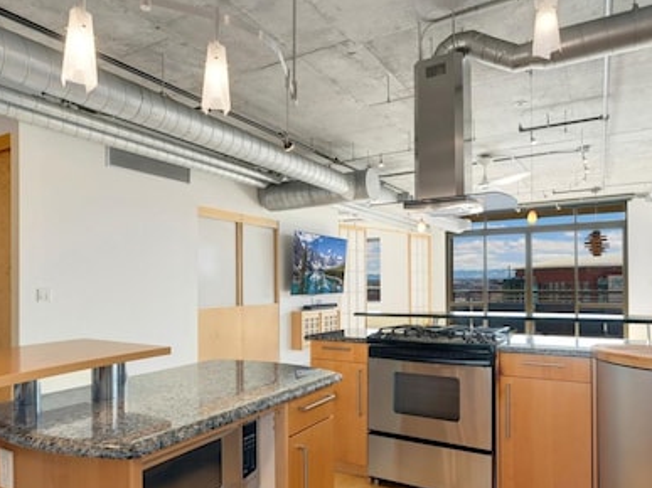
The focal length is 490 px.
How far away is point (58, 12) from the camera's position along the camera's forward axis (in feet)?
9.74

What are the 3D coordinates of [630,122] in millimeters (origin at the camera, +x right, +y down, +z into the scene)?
(3061, -1207, 5000)

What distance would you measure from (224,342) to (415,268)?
5647mm

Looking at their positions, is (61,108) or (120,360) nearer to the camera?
(120,360)

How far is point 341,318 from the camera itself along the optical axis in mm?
8176

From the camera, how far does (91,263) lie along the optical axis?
4.44m

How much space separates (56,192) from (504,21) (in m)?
3.70

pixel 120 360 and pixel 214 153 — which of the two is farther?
pixel 214 153

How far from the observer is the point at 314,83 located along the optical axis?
400cm

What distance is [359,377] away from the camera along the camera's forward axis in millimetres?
3180

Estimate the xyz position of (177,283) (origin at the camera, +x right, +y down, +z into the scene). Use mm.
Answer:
(-1608, 445, 5283)

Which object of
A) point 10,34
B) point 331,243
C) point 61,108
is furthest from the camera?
point 331,243

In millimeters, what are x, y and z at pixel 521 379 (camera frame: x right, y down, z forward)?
(1108, 774, 2703)

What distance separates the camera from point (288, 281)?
23.0 feet

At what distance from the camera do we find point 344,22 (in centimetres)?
311

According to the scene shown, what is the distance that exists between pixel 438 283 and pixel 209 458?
9.93m

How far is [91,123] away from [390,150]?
127 inches

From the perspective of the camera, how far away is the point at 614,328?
15.2 feet

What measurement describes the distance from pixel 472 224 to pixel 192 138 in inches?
308

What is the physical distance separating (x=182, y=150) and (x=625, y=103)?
13.4ft

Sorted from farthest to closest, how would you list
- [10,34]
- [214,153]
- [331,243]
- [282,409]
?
[331,243] → [214,153] → [10,34] → [282,409]

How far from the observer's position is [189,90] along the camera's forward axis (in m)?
4.06
